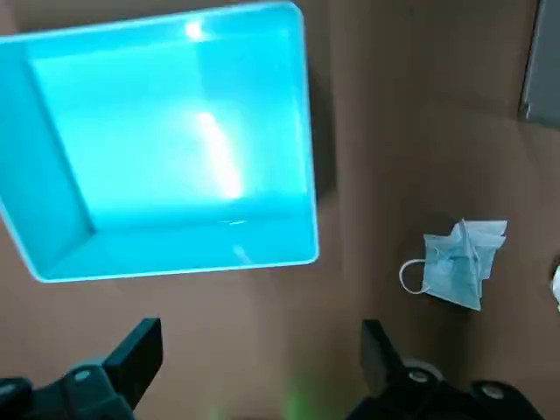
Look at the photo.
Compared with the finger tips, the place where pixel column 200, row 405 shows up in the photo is lower.
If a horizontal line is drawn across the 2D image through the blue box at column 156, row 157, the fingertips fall below it.
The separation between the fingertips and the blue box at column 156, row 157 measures 324 mm.
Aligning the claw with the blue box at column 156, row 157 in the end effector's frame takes 151 mm left and 88 mm up.
